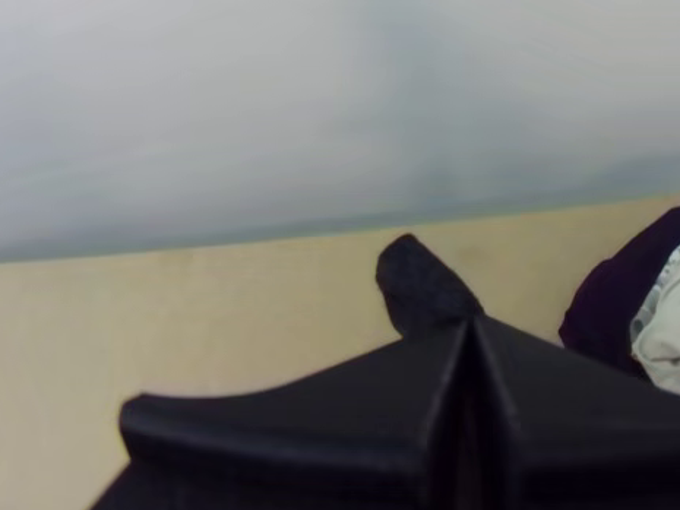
Operator: Determine the distance from point (492, 25) to point (581, 119). Give it in inches. A rough figure will do.
Robot: I'd say 6in.
Operator: What's the distance from my viewpoint to point (173, 119)? Give it in inches. A rough figure will do.
Robot: About 18in from the camera.
Operator: Where along the depth axis is point (581, 119), counting from the camera? Give it in inches. A rough figure will do.
Robot: Maybe 17in.
Operator: Work out how far point (492, 25) is from the camera's viewpoint. Give it in inches. A rough figure will do.
Robot: About 15in from the camera.
Operator: With point (233, 499) as zero, what's the depth of point (250, 84)? Give it in inches. A rough figure will do.
Robot: by 15in
